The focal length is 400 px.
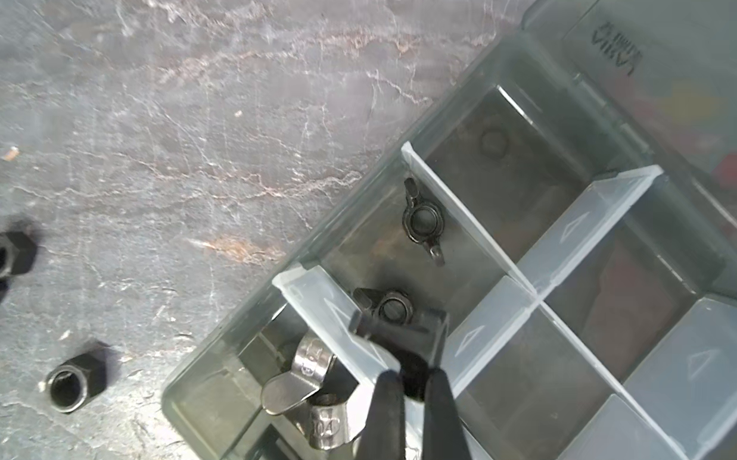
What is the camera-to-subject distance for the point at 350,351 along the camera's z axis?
155mm

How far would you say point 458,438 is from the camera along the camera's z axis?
0.250ft

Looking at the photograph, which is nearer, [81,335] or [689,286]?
[689,286]

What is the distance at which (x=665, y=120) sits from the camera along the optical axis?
182 mm

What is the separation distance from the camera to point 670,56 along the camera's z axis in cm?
17.9

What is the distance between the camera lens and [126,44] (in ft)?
0.729

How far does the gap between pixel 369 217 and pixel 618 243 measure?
125 mm

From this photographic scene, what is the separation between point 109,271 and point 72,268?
20 mm

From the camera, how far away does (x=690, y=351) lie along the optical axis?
167 millimetres

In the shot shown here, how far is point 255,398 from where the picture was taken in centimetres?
20.5

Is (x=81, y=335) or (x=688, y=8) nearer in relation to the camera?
(x=688, y=8)

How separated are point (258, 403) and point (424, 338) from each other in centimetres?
13.6

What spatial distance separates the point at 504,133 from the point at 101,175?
0.210m

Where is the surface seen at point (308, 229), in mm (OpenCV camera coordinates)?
(-29, -2, 211)

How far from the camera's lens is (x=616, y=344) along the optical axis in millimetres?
190

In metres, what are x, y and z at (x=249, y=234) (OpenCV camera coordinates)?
(-0.059, 0.001, 0.215)

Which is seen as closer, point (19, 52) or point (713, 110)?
point (713, 110)

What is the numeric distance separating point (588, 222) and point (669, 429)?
7.9 centimetres

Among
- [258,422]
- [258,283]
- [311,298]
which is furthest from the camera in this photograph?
[258,283]

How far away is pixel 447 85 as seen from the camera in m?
0.200

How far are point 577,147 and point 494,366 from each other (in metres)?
0.107

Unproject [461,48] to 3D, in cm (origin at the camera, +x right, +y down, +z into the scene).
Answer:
(4.9, -9.0, 19.8)

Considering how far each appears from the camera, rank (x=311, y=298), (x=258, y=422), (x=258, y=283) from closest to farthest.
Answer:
(x=311, y=298) → (x=258, y=422) → (x=258, y=283)
